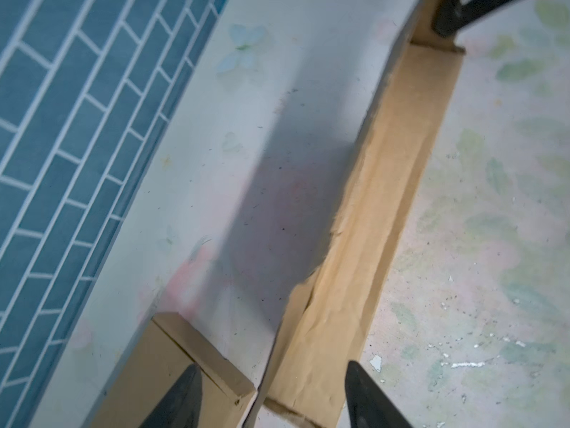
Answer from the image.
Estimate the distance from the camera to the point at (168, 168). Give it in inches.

approx. 17.9 inches

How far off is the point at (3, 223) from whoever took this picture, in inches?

approx. 12.4 inches

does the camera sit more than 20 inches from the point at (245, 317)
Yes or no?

no

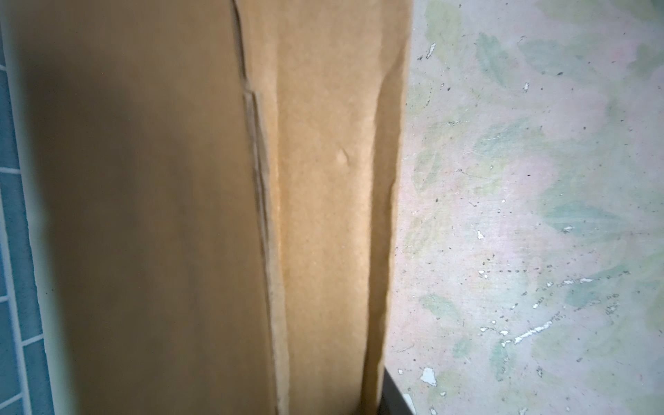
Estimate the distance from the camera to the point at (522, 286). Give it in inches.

approx. 7.7 inches

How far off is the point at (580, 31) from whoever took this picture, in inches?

approx. 6.9 inches

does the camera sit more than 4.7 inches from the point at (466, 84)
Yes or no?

yes

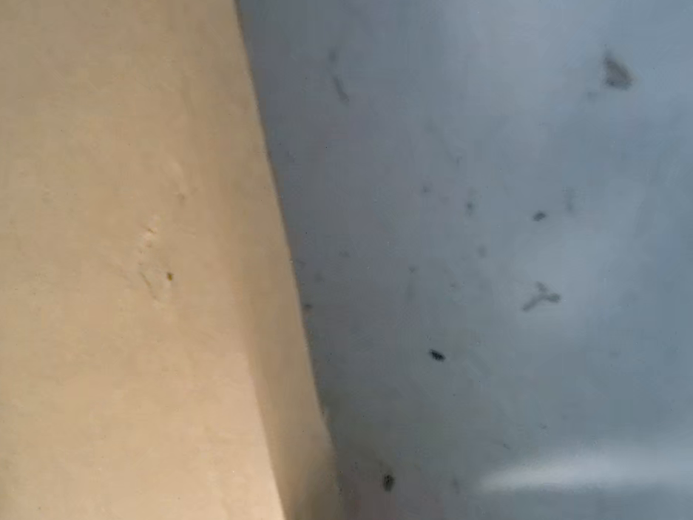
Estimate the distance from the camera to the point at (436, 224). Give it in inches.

approx. 3.5 inches

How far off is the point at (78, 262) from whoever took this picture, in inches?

approx. 4.9 inches

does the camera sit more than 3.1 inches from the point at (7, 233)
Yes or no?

yes

